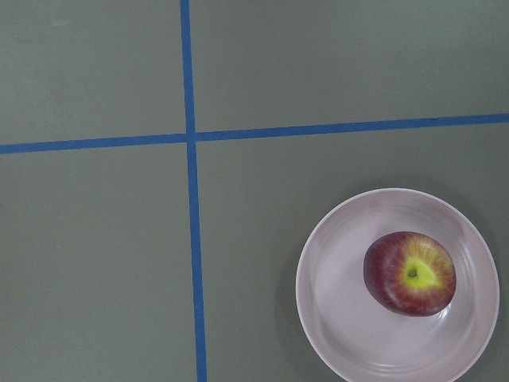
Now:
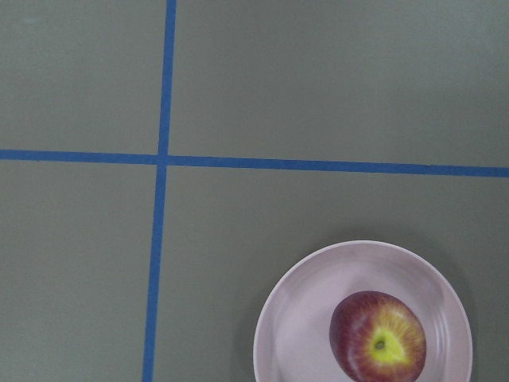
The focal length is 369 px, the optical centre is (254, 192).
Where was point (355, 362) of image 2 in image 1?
[392, 290]
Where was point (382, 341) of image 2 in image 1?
[414, 270]
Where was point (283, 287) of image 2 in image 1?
[316, 239]
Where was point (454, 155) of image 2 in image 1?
[458, 106]
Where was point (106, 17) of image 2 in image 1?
[126, 14]
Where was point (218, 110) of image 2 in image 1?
[237, 87]
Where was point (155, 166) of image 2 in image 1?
[185, 144]
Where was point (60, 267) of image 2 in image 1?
[107, 243]
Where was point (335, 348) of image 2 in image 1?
[371, 284]
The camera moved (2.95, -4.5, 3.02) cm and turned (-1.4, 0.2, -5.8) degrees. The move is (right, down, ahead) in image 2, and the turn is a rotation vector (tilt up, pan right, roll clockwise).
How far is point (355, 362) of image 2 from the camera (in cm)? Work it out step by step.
Same point in image 1: (392, 290)
Lens distortion: small
Without the rotation = (392, 290) rotated by (1.4, -0.2, 5.8) degrees = (380, 294)
Parallax in y = 294 − 362 = -68 px
Pixels from centre = 294 − 192 = 102 px
Depth = (focal length × move down − pixels from centre × move ahead) / parallax = (369 × (-4.5) − 102 × 3.02) / (-68) = (-1660.5 − 308.04) / (-68) = -1968.54 / (-68) = 28.9 cm
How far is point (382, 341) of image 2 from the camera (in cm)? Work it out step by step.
Same point in image 1: (414, 270)
Lens distortion: small
Without the rotation = (414, 270) rotated by (1.4, -0.2, 5.8) degrees = (403, 276)
Parallax in y = 276 − 341 = -65 px
Pixels from centre = 276 − 192 = 84 px
Depth = (focal length × move down − pixels from centre × move ahead) / parallax = (369 × (-4.5) − 84 × 3.02) / (-65) = (-1660.5 − 253.68) / (-65) = -1914.18 / (-65) = 29.4 cm
